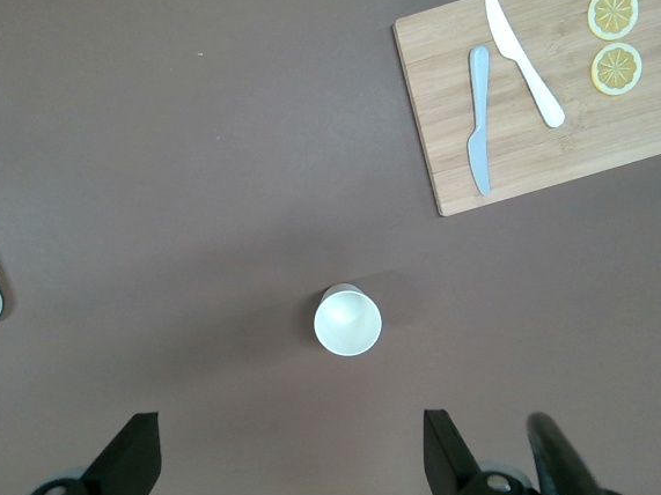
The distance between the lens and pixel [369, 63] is 54.3 centimeters.
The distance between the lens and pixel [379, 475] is 62.7 centimeters.
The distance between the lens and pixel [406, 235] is 57.7 centimeters.
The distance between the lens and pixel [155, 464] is 14.4 centimeters.
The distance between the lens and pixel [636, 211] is 58.3 centimeters.
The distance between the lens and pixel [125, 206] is 55.7 centimeters.
